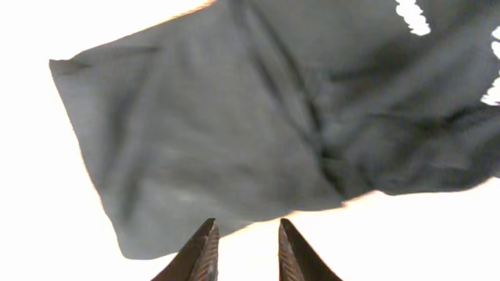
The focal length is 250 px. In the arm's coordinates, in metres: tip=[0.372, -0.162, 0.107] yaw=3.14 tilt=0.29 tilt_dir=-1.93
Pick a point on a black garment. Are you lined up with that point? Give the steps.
Black garment: pixel (269, 108)
Where the gripper would land: (234, 155)
Offset right in the image ≈ 0.028 m
Offset up in the image ≈ 0.039 m
Image right, in the arm's axes = (cos(yaw), sin(yaw)) = (cos(3.14), sin(3.14)) = (-1.000, 0.002)
Image up, in the arm's axes = (-sin(yaw), cos(yaw)) = (-0.002, -1.000)
Move = offset right × image right + offset up × image up = 0.028 × (-1.000, 0.002) + 0.039 × (-0.002, -1.000) = (-0.028, -0.039) m
Target = tip + move = (0.372, -0.162) + (-0.028, -0.039) = (0.344, -0.201) m
Distance to move = √((-0.028)² + (-0.039)²) = 0.048 m
Lined up (within 0.02 m)? 0.048 ≥ 0.02, so no
